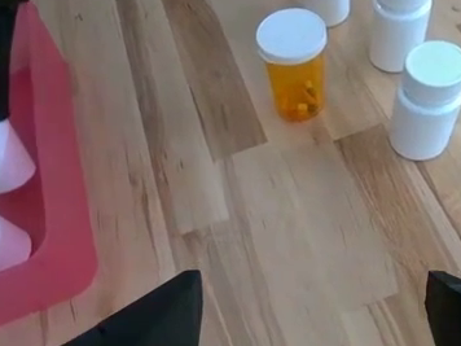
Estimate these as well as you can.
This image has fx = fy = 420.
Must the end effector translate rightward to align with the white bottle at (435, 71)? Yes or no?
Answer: Yes.
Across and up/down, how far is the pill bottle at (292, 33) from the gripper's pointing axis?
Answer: Aligning the claw with the pill bottle at (292, 33) in the tool frame takes 0.004 m left and 0.070 m up.
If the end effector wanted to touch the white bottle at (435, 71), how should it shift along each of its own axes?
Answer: The gripper should go 0.076 m right, 0.048 m up and 0.151 m forward.
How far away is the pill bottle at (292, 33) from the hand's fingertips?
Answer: It's 0.207 m.
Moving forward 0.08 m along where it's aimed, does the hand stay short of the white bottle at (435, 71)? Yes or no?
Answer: Yes.
